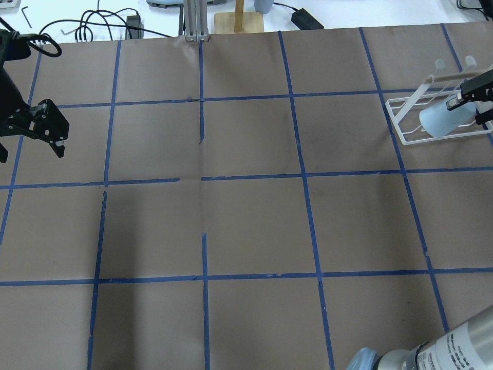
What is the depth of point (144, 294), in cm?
77.7
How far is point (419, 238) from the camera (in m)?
0.798
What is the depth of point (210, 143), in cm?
92.2
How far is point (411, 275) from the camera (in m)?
0.767
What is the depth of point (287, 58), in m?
1.027
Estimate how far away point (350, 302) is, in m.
0.746
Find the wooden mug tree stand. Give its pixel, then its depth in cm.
(239, 21), 114.2 cm
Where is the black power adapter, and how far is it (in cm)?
(304, 20), 115.7 cm
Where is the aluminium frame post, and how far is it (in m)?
(195, 12), 0.972 m
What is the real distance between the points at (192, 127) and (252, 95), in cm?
19.3
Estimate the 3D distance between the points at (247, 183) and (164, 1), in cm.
75.3
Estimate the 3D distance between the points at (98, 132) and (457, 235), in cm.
89.0
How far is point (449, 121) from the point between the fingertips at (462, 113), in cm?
2.7
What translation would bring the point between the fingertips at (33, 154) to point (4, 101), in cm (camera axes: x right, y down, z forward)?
2.3, -5.4, -12.9
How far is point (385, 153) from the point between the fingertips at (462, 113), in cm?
17.6
